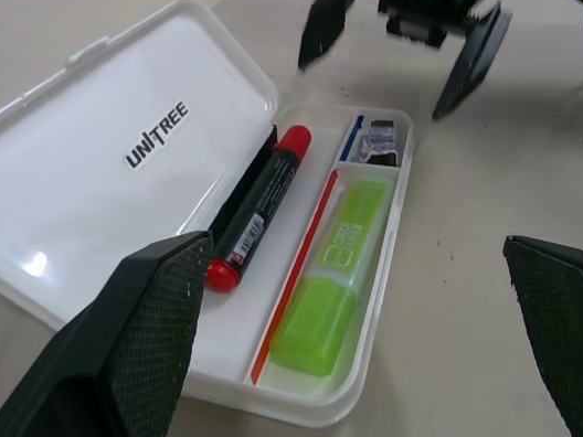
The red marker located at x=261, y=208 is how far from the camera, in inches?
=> 8.7 in
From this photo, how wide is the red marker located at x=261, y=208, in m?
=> 0.017 m
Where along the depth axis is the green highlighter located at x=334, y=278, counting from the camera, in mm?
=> 194 mm
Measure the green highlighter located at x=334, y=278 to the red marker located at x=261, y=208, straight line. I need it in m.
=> 0.056 m
